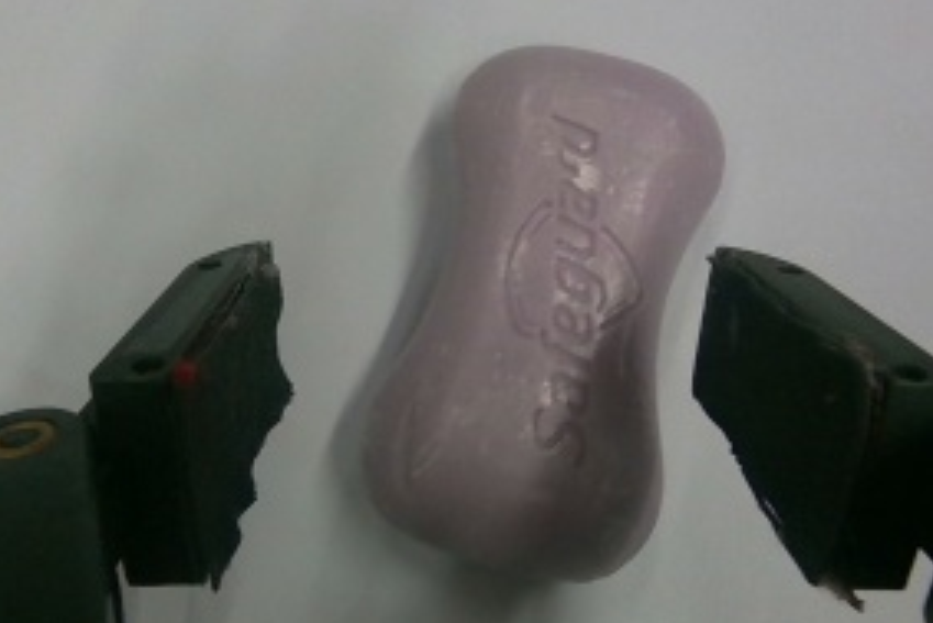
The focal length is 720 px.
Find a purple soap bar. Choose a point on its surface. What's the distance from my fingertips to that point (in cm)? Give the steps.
Where the fingertips would meet: at (486, 321), depth ≈ 11.4 cm
Purple soap bar: at (515, 463), depth ≈ 11.0 cm
Ahead = object depth - fingertip depth = 11.0 - 11.4 = -0.4 cm
Right of the fingertips ≈ 0.4 cm
Down from the fingertips ≈ 2.1 cm
Total distance = sqrt(ahead^2 + right^2 + down^2) = sqrt((-0.4)^2 + 0.4^2 + 2.1^2) = 2.2 cm
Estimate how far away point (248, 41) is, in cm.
16.0
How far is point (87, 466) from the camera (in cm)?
6.3
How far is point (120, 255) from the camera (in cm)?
14.9
